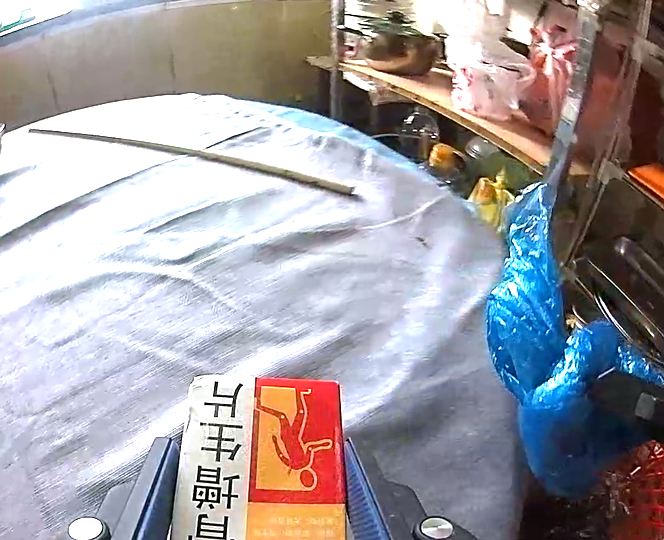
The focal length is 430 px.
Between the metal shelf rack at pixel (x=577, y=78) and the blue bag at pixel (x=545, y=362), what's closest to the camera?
blue bag

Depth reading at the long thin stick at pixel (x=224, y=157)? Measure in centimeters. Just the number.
42.2

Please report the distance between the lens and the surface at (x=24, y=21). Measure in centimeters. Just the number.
128.2

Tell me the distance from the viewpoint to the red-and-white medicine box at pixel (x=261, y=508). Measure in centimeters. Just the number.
9.3

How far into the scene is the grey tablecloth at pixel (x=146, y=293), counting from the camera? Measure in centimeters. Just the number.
26.5

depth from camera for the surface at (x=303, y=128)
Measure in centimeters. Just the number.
48.0

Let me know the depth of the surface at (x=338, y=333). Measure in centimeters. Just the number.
25.1

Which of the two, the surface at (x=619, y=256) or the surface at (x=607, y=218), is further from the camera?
surface at (x=607, y=218)

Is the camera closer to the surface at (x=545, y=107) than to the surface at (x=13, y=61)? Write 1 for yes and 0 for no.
1

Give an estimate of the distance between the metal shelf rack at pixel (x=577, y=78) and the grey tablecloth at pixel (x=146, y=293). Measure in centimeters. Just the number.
55.2

